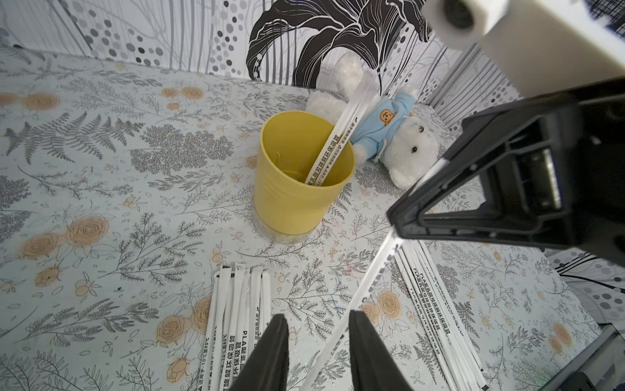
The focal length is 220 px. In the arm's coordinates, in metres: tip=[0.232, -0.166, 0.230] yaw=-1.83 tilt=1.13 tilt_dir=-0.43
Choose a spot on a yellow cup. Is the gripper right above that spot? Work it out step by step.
Yellow cup: pixel (298, 189)
Spot straight below the gripper: (257, 353)
Offset right in the picture ≈ 0.006 m
Offset up in the picture ≈ 0.124 m
Picture right, in the arm's axes = (cos(yaw), sin(yaw)) = (cos(-1.83), sin(-1.83)) = (-0.256, -0.967)
Picture up, in the arm's axes = (-sin(yaw), cos(yaw)) = (0.967, -0.256)
Move = offset right × picture right + offset up × picture up = 0.006 × (-0.256, -0.967) + 0.124 × (0.967, -0.256) = (0.118, -0.038) m
New position = tip + move = (0.232, -0.166) + (0.118, -0.038) = (0.350, -0.204) m
Distance to move = √(0.118² + (-0.038)²) = 0.124 m
Lined up (within 0.02 m)? 0.124 ≥ 0.02, so no
